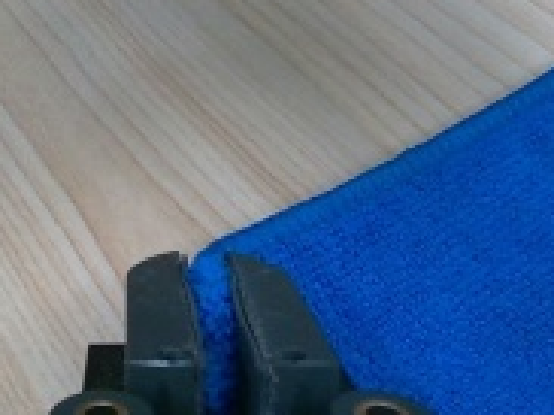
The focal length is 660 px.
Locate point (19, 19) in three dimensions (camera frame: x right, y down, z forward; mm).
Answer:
(-72, -53, 179)

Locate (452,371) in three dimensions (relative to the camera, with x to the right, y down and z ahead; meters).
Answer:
(0.028, 0.027, 0.113)

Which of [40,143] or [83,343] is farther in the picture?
[40,143]

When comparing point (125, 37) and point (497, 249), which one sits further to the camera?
point (125, 37)

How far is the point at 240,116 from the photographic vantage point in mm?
165

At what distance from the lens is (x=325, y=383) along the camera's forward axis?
7.6 centimetres

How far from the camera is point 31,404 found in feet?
0.392

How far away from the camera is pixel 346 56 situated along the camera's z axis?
179 millimetres

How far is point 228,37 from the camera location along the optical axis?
0.180 metres

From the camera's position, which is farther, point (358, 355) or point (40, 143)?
point (40, 143)

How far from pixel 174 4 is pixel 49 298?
0.094 meters

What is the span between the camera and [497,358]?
0.115m

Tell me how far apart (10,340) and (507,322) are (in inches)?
3.66

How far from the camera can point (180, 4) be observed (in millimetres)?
186

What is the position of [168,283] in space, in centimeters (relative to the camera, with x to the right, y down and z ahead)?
(-1.6, 1.1, 9.4)

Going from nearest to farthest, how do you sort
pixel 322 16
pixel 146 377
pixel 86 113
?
1. pixel 146 377
2. pixel 86 113
3. pixel 322 16

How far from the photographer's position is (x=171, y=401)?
74 mm

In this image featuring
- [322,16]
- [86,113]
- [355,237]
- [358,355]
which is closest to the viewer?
[358,355]

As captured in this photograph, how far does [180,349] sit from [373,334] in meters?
0.050

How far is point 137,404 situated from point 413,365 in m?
0.059

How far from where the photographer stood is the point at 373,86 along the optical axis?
0.174m
